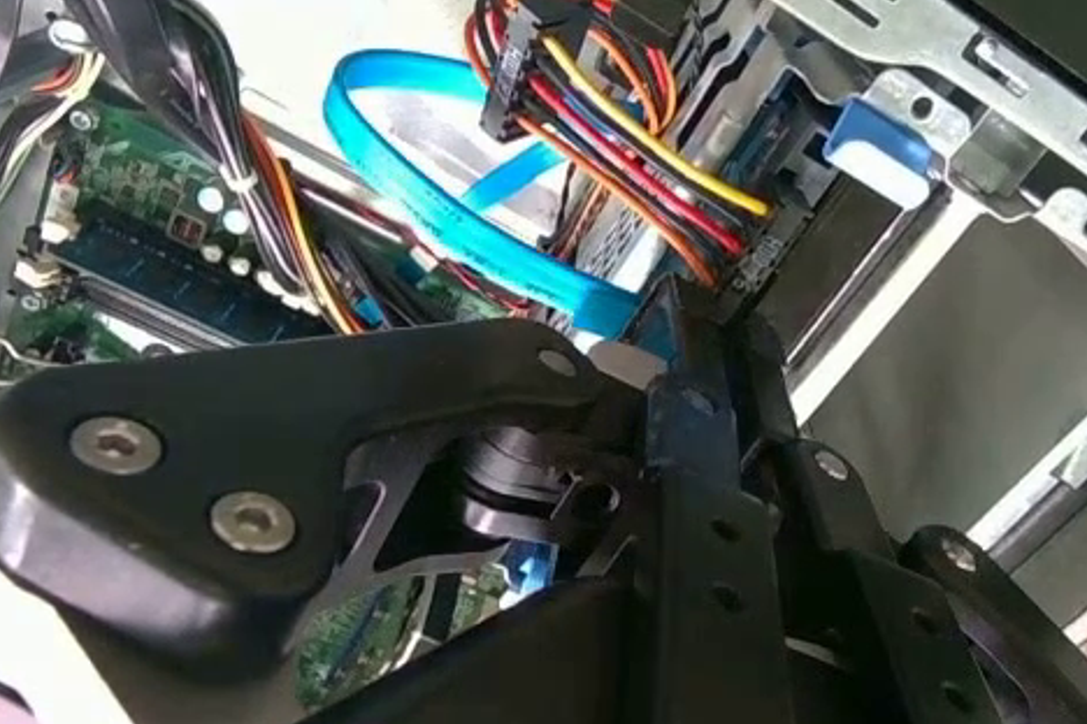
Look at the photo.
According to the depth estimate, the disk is 137 mm from the camera.
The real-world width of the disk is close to 10 mm.
